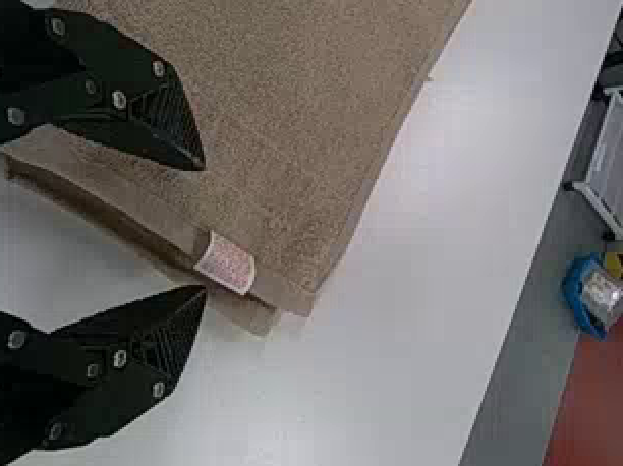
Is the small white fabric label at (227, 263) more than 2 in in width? No
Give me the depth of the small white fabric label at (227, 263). 0.203 m
